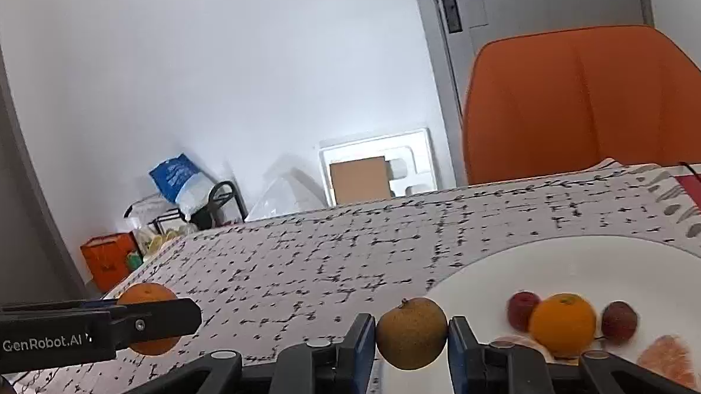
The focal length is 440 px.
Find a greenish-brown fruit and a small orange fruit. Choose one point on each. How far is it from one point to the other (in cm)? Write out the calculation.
Greenish-brown fruit: at (409, 331), depth ~ 12.7 cm
Small orange fruit: at (564, 321), depth ~ 22.5 cm
Difference across the image ~ 8.5 cm
Depth difference = 22.5 - 12.7 = 9.8 cm
Straight-line distance = sqrt(difference across the image**2 + depth difference**2) = sqrt(8.5**2 + 9.8**2) = 13.0 cm
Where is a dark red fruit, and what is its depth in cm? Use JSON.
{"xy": [619, 318], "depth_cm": 22.6}
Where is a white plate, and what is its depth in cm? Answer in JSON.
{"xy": [678, 294], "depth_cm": 22.8}
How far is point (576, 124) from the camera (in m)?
0.71
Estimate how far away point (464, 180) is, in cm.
176.7
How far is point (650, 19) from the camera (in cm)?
137.5
